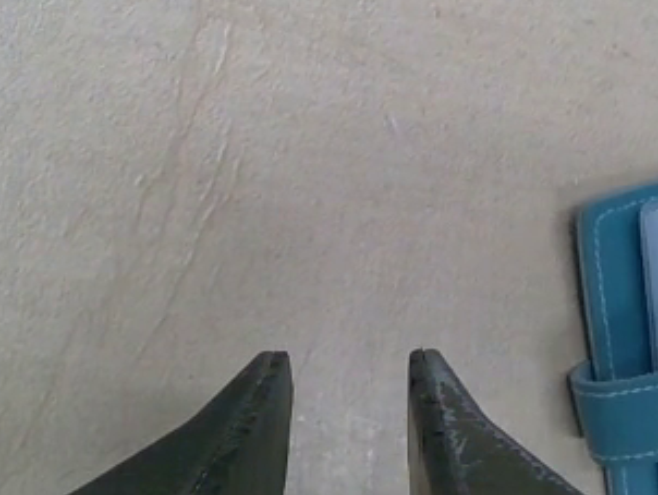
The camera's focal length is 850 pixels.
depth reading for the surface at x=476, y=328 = 0.20 m
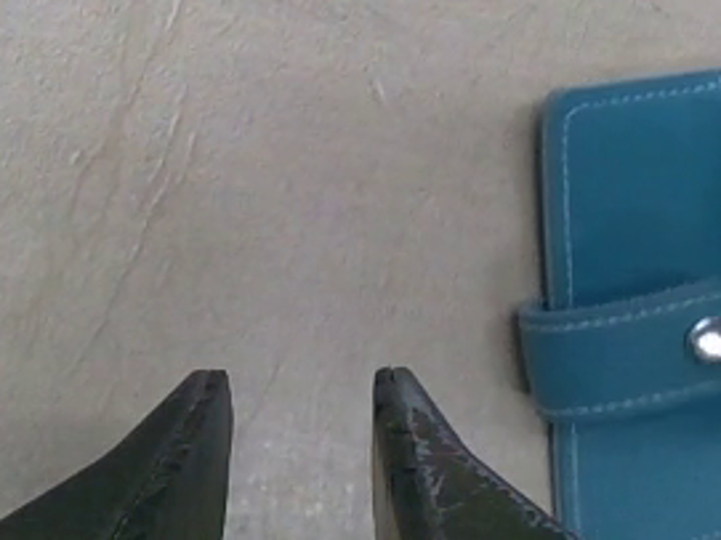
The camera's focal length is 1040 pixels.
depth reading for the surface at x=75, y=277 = 0.17 m
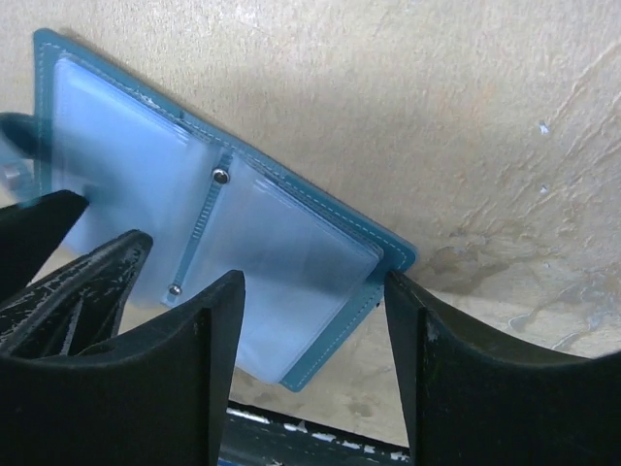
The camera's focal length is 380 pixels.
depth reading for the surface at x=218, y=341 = 0.11 m
